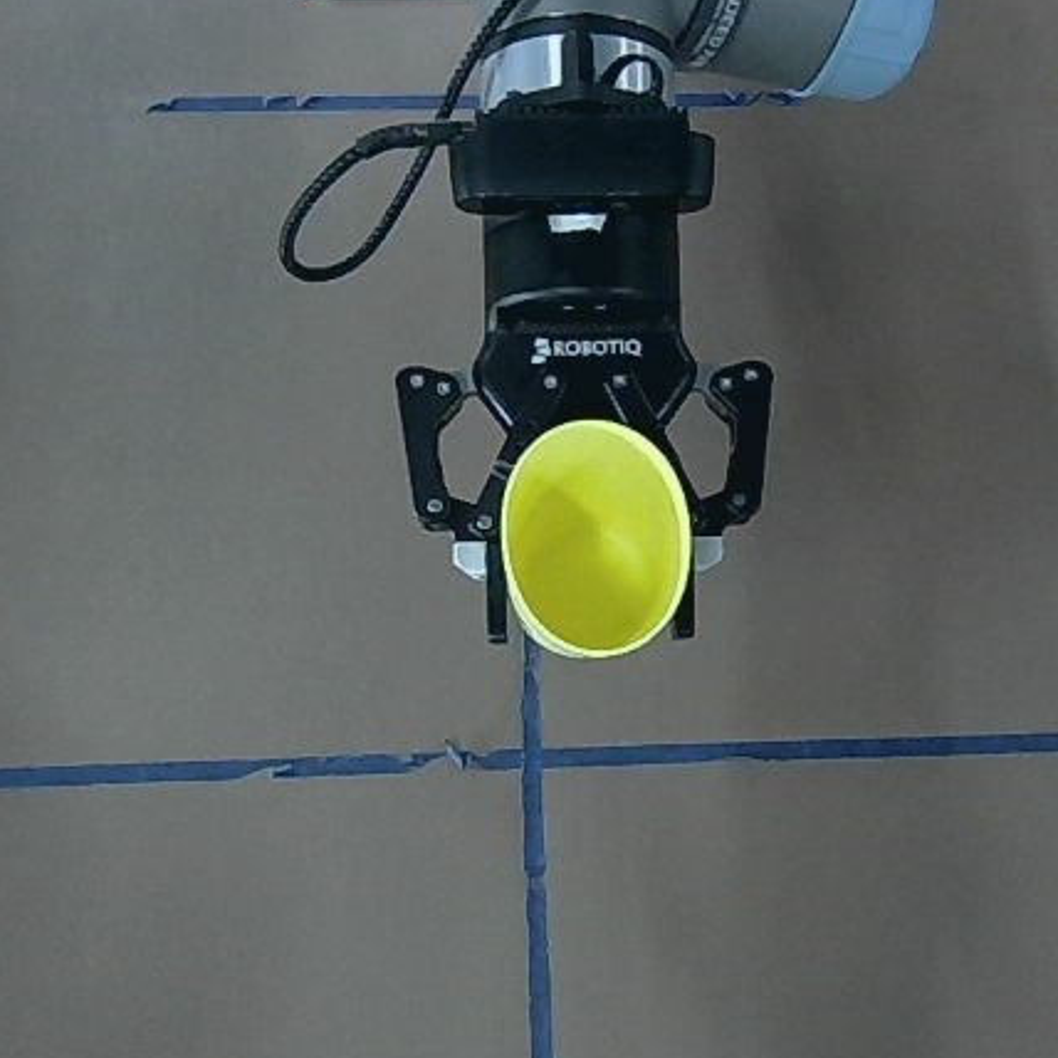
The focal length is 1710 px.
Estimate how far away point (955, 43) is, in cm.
102.0
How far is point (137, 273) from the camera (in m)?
0.936
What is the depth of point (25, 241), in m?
0.939
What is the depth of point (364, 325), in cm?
93.0
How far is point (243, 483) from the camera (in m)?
0.886
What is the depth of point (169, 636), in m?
0.849
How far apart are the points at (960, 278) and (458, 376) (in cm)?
41.1
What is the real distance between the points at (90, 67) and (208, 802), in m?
0.454
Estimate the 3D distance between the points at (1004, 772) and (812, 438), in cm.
20.6
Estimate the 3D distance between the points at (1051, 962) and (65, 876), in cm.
46.7
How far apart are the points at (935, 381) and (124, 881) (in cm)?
49.1
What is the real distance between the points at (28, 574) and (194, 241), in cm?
21.2
